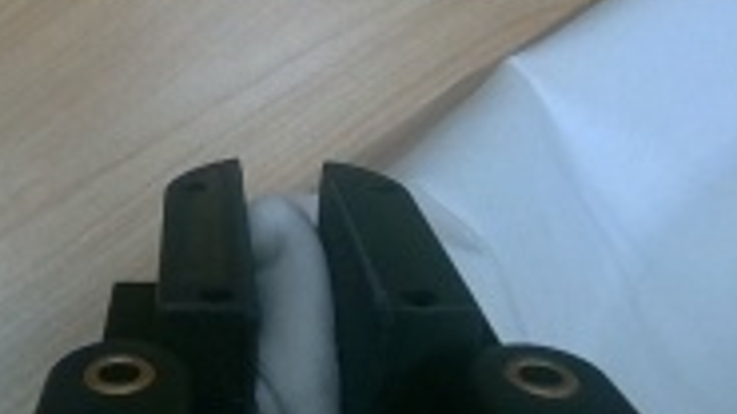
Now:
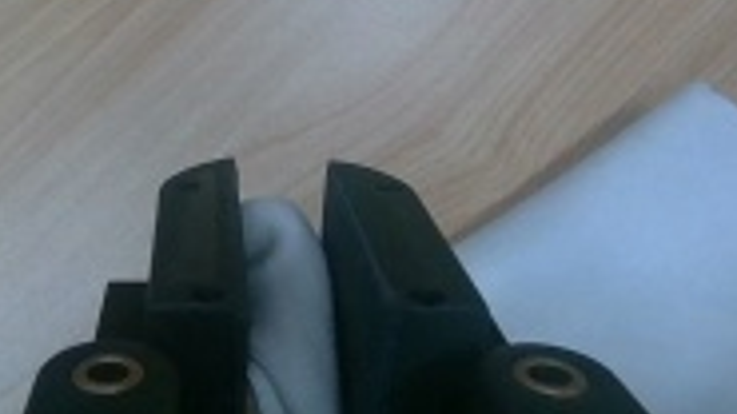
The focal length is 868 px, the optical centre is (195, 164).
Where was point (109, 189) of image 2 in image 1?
out of view
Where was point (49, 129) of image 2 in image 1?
out of view
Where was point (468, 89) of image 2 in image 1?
out of view
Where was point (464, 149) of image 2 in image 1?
out of view
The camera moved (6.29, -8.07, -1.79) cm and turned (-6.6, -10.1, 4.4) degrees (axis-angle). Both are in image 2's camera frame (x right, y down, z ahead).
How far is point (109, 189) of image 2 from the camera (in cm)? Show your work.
Match in image 1: out of view, so can't triangulate
Depth ~ 23.7 cm
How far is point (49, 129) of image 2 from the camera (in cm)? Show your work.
Match in image 1: out of view, so can't triangulate
Depth ~ 24.5 cm
